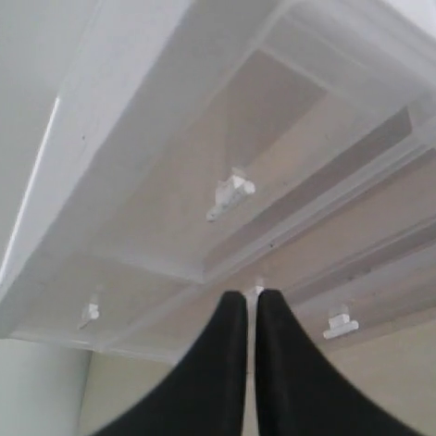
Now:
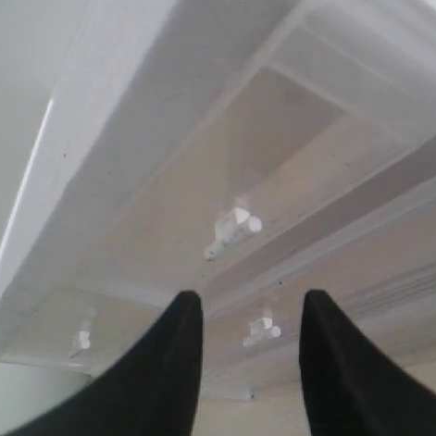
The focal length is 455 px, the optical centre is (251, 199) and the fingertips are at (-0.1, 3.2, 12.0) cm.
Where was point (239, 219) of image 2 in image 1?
[236, 184]
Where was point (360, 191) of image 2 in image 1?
[338, 160]
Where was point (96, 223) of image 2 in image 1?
[116, 188]
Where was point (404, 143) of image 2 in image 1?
[374, 117]
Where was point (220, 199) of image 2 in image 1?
[220, 169]
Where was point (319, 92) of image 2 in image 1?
[302, 72]
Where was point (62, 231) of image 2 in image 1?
[86, 197]
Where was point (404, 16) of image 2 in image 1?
[366, 9]
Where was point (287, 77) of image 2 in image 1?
[275, 59]
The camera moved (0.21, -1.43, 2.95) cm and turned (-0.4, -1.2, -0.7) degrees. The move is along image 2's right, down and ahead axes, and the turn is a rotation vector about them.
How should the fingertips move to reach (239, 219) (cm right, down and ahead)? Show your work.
In image 1: (236, 184)
Lens distortion: small
Corrected for the turn = (236, 184) rotated by (0.4, 1.2, 0.7) degrees = (246, 181)
Parallax in y = 181 − 219 = -38 px
Pixels from centre = 181 − 199 = -18 px
Depth = (focal length × move down − pixels from centre × move ahead) / parallax = (455 × (-1.43) − (-18) × 2.95) / (-38) = (-650.65 − (-53.1)) / (-38) = -597.55 / (-38) = 15.7 cm
Right of the camera = (x − centre x) × depth / focal length = (239 − 251) × 15.7 / 455 = -0.4 cm
Down from the camera = (y − centre y) × depth / focal length = (219 − 199) × 15.7 / 455 = 0.7 cm
From the fingertips = (right, down, depth) − fingertips = (-0.4, 0.7, 15.7) − (-0.1, 3.2, 12.0) = (-0.3, -2.5, 3.7) cm
Is that point where the fingertips would close? no
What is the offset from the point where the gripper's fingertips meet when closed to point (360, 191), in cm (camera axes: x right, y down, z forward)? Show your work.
In image 1: (338, 160)
Lens distortion: small
Corrected for the turn = (338, 160) rotated by (0.4, 1.2, 0.7) degrees = (348, 158)
Parallax in y = 158 − 191 = -33 px
Pixels from centre = 158 − 199 = -41 px
Depth = (focal length × move down − pixels from centre × move ahead) / parallax = (455 × (-1.43) − (-41) × 2.95) / (-33) = (-650.65 − (-120.95)) / (-33) = -529.7 / (-33) = 16.1 cm
Right of the camera = (x − centre x) × depth / focal length = (360 − 251) × 16.1 / 455 = 3.9 cm
Down from the camera = (y − centre y) × depth / focal length = (191 − 199) × 16.1 / 455 = -0.3 cm
From the fingertips = (right, down, depth) − fingertips = (3.9, -0.3, 16.1) − (-0.1, 3.2, 12.0) = (4.0, -3.5, 4.1) cm
Is that point where the fingertips would close? no
